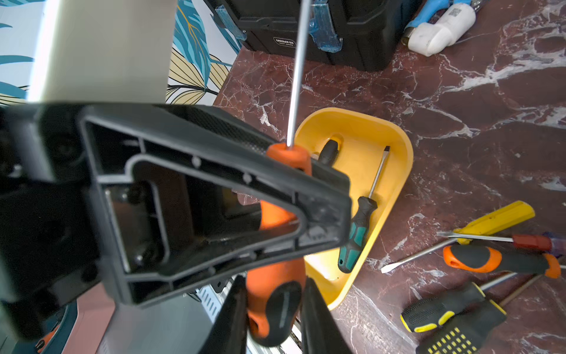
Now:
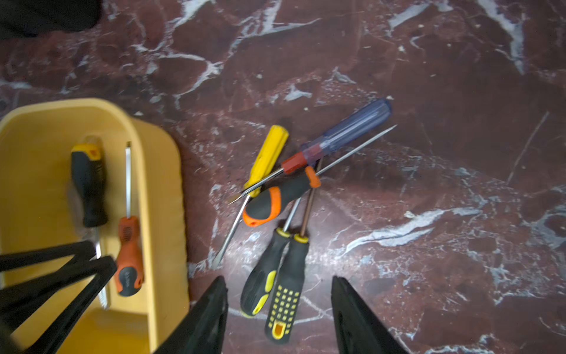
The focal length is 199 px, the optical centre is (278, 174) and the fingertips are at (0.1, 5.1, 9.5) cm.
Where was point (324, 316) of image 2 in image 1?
out of view
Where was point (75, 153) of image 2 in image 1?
[331, 140]
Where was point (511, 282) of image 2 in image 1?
out of view
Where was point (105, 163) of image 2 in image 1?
[339, 154]
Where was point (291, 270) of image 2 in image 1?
[475, 324]
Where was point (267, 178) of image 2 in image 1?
[487, 238]
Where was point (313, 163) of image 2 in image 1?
[556, 254]
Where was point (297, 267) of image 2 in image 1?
[483, 326]
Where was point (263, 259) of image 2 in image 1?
[446, 296]
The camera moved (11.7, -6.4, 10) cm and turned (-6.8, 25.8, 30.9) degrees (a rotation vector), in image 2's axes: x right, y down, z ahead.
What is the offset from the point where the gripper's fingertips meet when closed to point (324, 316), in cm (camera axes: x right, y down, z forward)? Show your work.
In image 1: out of view, so can't triangulate
Depth by eye ≈ 20.1 cm
Right of the camera ≈ 4.7 cm
Down from the camera ≈ 13.4 cm
From the fingertips = (right, down, depth) − fingertips = (4.7, 13.4, 20.1) − (0.1, 5.1, 9.5) = (4.6, 8.3, 10.6) cm
If I closed now, would that point be between the fingertips? no
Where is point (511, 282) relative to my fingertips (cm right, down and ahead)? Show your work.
In image 1: out of view, so can't triangulate
Depth by eye ≈ 17.1 cm
Right of the camera ≈ 20.1 cm
Down from the camera ≈ 8.7 cm
From the fingertips = (right, down, depth) − fingertips = (20.1, 8.7, 17.1) − (0.1, 5.1, 9.5) = (20.0, 3.6, 7.6) cm
If I closed now, would that point be between the fingertips? no
